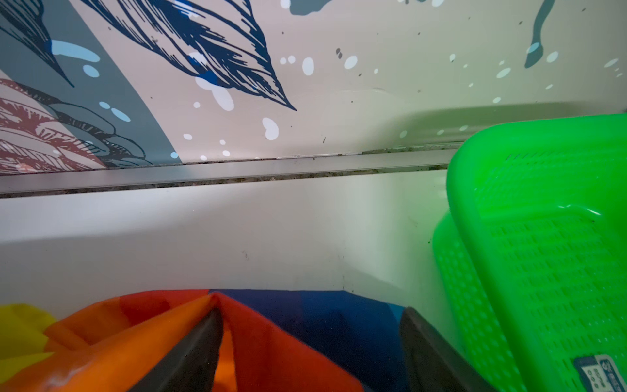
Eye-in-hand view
As far as I can tell, the point at [169, 219] is 22 centimeters from the camera.
Seen from the camera, the point at [196, 364] lies at a depth of 7 centimeters.
The straight-line distance between the point at [254, 278] and the point at [281, 133] is 15 centimeters.
In this image, the depth of the point at [139, 102] is roughly 20 centimeters.
Straight-line distance, the point at [74, 78] to the point at [196, 364]: 24 centimeters.
Along the camera's viewing axis, the point at [281, 133] is 25 centimeters out.
As far as I can tell, the point at [254, 278] is 20 centimeters from the camera.
